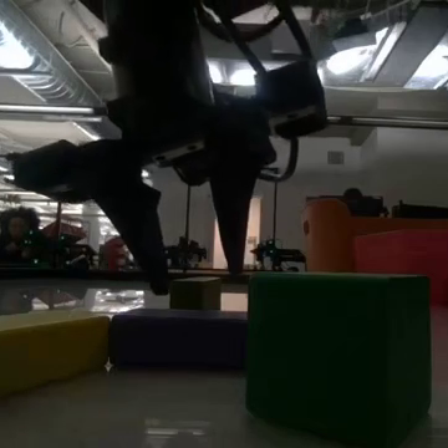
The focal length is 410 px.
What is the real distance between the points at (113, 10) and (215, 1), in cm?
6.0
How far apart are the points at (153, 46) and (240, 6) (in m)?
0.063
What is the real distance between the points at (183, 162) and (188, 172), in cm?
1.2
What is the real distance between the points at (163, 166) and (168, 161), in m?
0.007
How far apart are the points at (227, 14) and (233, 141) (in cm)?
10.1
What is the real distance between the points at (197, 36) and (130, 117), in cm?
6.9
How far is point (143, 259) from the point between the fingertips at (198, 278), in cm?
3.2
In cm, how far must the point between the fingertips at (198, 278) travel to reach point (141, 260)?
3.3
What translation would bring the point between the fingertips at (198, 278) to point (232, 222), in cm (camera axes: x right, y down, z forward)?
2.0, -3.1, -1.4
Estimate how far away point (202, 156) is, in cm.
29.6
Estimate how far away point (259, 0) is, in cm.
24.9
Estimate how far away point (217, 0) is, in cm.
24.1
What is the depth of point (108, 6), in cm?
24.3
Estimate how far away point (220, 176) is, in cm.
20.9
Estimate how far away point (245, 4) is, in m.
0.248
